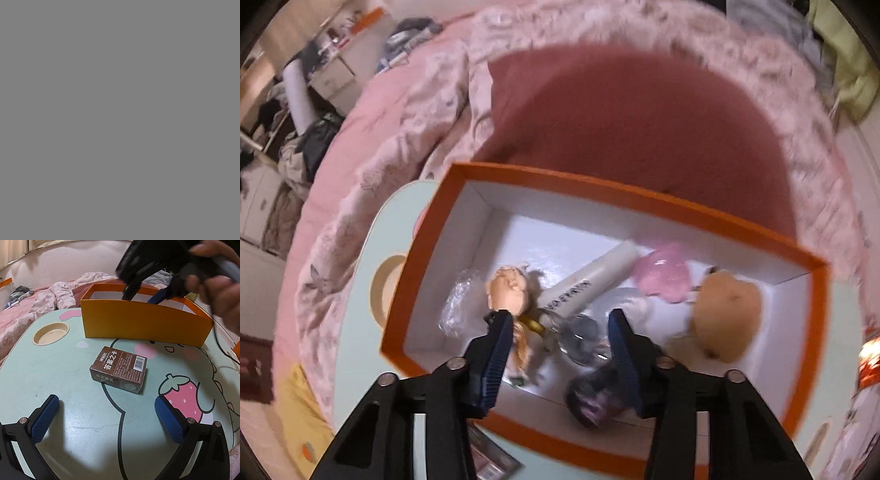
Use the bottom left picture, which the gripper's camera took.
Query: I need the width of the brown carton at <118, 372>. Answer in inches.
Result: Probably around 2.2 inches.
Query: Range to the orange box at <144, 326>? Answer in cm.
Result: 15.9 centimetres, roughly.
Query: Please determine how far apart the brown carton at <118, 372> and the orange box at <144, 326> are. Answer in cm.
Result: Roughly 9.1 centimetres in a straight line.
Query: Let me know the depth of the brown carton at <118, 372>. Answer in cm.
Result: 11.4 centimetres from the camera.
